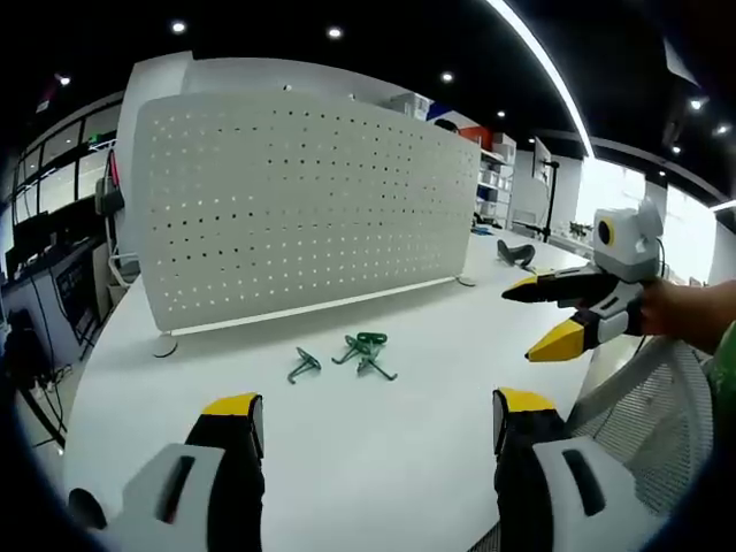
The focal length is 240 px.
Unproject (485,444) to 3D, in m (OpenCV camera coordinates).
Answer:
(0.118, 0.172, 0.194)

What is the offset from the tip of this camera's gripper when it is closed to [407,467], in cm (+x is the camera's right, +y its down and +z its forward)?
(3.3, 12.2, 5.1)

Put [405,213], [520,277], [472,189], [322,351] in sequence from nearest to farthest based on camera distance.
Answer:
[322,351] → [405,213] → [472,189] → [520,277]

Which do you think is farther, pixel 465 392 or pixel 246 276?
pixel 246 276

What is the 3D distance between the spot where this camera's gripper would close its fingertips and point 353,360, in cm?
20.4

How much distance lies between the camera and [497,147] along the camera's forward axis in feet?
12.96

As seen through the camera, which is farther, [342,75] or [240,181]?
[342,75]

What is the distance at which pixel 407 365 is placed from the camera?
0.32m

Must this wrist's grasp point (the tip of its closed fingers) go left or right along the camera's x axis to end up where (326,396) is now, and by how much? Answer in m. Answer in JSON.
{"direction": "left", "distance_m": 0.053}

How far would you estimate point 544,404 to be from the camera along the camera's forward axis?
76 millimetres

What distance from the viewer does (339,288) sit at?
0.45 metres

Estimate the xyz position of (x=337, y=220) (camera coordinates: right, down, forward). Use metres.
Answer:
(-0.061, -0.102, 0.393)

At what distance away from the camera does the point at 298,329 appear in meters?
0.37

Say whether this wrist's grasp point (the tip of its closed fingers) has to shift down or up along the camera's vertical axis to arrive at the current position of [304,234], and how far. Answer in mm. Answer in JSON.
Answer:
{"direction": "up", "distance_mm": 125}

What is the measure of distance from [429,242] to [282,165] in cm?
35.2

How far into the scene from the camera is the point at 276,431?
197 mm

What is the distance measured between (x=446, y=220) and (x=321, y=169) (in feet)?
1.05

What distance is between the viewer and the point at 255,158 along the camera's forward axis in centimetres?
28.2

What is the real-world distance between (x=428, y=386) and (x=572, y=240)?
3.51 metres

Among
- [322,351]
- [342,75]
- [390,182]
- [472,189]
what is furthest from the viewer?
[342,75]

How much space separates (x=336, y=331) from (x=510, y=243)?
50.38 inches

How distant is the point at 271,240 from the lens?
345 mm

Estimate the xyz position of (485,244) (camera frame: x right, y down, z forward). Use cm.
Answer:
(56.7, -18.8, 113.5)

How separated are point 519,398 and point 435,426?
0.18 meters

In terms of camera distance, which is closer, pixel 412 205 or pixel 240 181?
pixel 240 181

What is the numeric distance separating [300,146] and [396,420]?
383 mm

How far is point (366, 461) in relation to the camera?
0.18 meters
